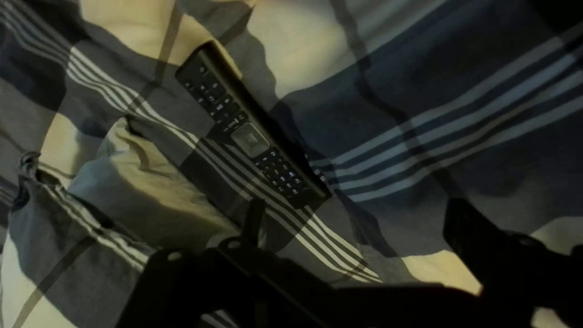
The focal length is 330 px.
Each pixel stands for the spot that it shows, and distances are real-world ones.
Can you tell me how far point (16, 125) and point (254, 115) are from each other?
1.027ft

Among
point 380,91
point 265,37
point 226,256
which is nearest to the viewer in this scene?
point 226,256

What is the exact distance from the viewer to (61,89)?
37.1cm

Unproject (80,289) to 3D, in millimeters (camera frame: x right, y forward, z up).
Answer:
(-179, 281, -104)

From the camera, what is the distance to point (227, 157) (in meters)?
0.37

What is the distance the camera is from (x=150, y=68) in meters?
0.34

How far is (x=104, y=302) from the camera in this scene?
282 mm

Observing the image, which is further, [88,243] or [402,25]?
[88,243]

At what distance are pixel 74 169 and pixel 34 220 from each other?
5.34 inches

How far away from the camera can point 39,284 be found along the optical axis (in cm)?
28.1

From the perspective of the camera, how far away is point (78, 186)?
0.36m

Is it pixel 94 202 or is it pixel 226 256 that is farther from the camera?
pixel 94 202

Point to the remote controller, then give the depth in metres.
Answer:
(252,136), 0.331 metres

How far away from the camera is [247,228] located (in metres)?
0.13

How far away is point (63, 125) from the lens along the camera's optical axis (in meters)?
0.39

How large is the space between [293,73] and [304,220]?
0.20 metres

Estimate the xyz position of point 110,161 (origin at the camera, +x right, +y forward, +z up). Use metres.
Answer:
(-0.201, 0.368, 0.005)

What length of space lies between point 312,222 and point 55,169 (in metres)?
0.32
